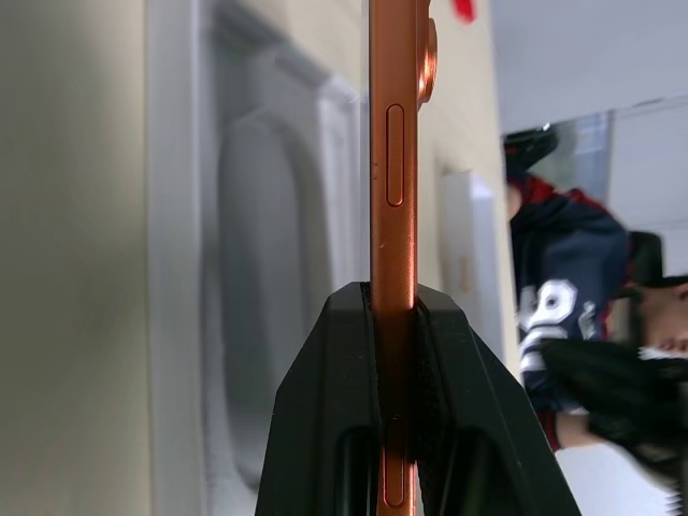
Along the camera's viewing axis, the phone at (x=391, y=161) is 77 millimeters out.
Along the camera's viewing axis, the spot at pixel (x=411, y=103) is 78 millimeters out.
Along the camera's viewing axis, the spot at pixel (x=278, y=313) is 170 millimeters out.
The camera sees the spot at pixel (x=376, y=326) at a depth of 78 millimeters.
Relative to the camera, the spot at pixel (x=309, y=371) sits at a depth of 67 millimeters.
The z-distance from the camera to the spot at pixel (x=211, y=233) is 139 millimeters.
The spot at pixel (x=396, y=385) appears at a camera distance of 78 millimeters.
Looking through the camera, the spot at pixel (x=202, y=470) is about 131 millimeters away.
